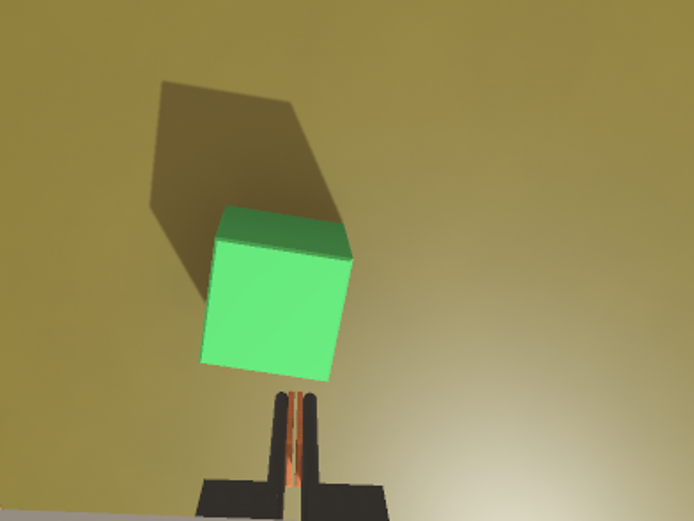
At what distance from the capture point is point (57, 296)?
31.3 centimetres

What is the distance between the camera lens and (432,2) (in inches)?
11.37

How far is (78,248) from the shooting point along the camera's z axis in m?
0.307

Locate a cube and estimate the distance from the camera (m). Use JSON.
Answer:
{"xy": [275, 293], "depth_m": 0.266}

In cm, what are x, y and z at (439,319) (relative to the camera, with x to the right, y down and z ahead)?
(4.1, 2.7, 33.0)

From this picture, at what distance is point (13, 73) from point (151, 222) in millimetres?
80

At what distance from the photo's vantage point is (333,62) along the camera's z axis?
0.959 feet

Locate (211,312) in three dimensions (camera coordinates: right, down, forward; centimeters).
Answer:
(-5.1, 1.9, 26.7)

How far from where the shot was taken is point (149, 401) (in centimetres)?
33.2

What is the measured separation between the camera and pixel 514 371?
340mm

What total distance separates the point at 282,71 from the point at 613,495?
10.11 inches

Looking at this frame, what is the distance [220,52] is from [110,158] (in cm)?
6.3

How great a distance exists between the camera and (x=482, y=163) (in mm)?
310

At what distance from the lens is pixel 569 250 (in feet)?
1.064
